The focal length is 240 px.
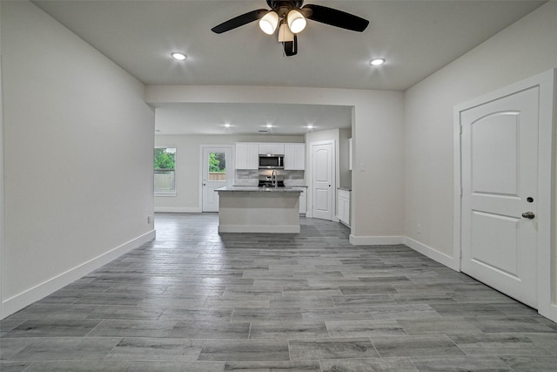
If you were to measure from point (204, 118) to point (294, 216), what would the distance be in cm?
296

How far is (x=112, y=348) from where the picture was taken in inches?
62.8

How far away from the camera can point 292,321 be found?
6.26 feet

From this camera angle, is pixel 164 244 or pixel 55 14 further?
pixel 164 244

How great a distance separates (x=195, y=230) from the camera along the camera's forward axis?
5.20 metres

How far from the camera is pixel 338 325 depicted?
186 cm

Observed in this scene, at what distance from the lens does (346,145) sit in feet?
21.6

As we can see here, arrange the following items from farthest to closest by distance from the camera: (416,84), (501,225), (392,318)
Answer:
(416,84), (501,225), (392,318)

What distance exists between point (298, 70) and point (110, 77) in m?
2.45

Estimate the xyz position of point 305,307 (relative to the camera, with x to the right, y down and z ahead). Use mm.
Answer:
(236, 1048, 2105)

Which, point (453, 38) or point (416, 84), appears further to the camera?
point (416, 84)

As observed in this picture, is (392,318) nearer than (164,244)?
Yes

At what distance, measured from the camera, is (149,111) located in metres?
4.14

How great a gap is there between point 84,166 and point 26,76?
98 cm

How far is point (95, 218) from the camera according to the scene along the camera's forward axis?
9.61 ft

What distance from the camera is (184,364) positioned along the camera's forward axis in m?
1.46

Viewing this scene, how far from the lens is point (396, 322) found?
189 centimetres

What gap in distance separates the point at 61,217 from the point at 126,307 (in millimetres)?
1197

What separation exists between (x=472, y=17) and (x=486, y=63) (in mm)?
623

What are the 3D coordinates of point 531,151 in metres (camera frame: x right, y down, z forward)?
(2.22, -0.31, 2.15)

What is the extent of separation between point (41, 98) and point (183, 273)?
2.18 m

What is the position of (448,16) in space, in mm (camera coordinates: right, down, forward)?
(1543, -1531, 2219)

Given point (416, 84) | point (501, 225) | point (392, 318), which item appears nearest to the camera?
point (392, 318)
